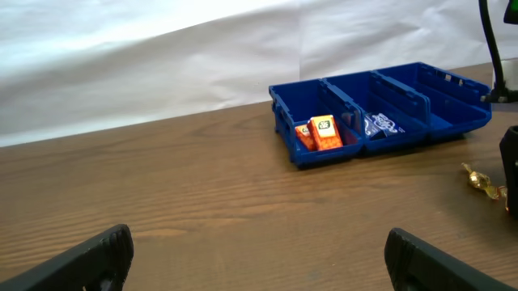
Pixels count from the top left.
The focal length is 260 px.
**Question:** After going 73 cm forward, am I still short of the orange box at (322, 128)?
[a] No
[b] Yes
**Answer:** [a] No

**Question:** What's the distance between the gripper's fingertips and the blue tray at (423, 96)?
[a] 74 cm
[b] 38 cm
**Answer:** [b] 38 cm

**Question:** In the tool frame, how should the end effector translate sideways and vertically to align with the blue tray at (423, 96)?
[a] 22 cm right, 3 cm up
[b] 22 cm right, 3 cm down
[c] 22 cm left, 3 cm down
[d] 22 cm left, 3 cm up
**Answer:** [b] 22 cm right, 3 cm down

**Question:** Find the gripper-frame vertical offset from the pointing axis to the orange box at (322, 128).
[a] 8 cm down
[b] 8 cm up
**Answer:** [a] 8 cm down

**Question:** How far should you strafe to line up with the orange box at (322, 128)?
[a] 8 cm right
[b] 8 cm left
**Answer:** [a] 8 cm right

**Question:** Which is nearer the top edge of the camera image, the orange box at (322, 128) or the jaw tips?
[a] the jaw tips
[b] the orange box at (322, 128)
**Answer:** [b] the orange box at (322, 128)

